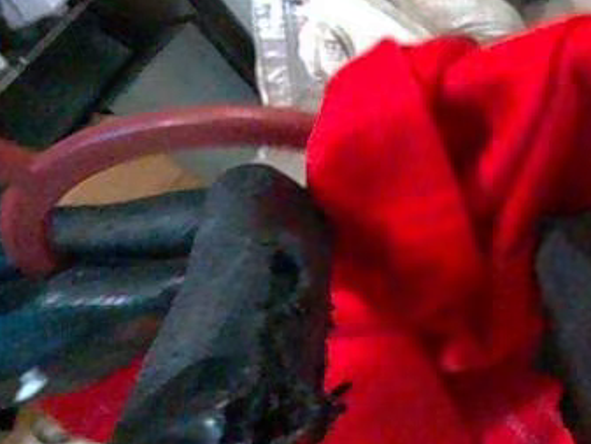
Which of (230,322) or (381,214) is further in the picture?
(381,214)

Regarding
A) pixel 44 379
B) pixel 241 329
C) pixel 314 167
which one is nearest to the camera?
pixel 241 329

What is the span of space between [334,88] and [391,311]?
1.33 inches

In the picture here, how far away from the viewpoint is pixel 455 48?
0.085 meters

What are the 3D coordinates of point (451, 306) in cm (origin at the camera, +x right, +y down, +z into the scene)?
(2.2, 1.2, 9.6)

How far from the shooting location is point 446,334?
0.337ft

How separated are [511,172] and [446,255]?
0.046ft

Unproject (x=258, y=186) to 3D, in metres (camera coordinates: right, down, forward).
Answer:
(-0.005, -0.004, 0.090)

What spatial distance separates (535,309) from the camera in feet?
0.317

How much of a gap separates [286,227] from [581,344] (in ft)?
0.117

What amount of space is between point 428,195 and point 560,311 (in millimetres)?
21

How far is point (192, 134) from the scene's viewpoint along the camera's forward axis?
10.0cm

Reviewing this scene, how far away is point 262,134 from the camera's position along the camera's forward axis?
0.100 metres

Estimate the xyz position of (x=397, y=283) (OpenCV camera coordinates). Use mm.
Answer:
(14, 8, 95)

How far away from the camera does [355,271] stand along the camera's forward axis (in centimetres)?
9.7

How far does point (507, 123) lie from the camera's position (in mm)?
82

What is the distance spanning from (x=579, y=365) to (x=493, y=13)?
0.703 meters

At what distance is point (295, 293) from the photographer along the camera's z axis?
2.91 inches

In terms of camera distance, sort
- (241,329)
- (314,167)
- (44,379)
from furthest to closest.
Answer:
(44,379) > (314,167) > (241,329)

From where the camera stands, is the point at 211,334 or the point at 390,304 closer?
the point at 211,334

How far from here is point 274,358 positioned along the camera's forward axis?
65 millimetres

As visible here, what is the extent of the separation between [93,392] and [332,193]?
0.087 metres

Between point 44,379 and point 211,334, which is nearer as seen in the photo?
point 211,334
